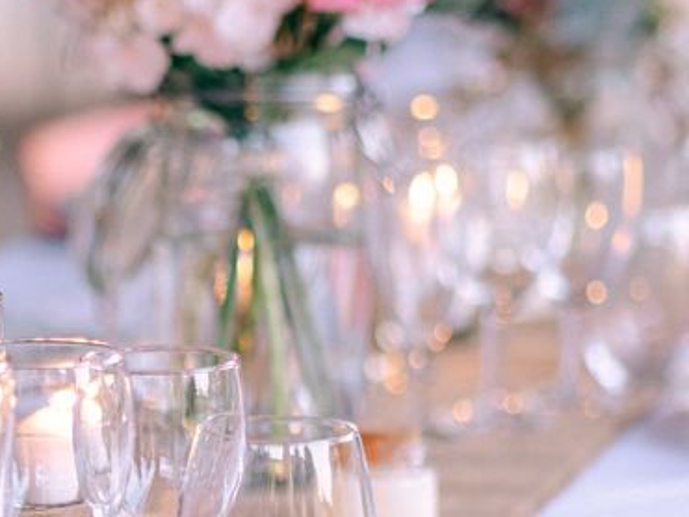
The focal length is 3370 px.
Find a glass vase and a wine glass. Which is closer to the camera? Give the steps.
Glass vase: at (247, 235), depth ~ 152.5 cm
Wine glass: at (509, 251), depth ~ 169.5 cm
Depths: 152.5 < 169.5
Answer: glass vase
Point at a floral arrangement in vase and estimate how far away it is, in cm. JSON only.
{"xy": [242, 6], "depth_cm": 147.1}
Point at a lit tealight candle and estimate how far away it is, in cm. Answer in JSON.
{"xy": [49, 452], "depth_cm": 124.6}
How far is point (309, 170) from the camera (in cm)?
154.1
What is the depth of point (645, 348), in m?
1.79
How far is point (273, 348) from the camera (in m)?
1.51
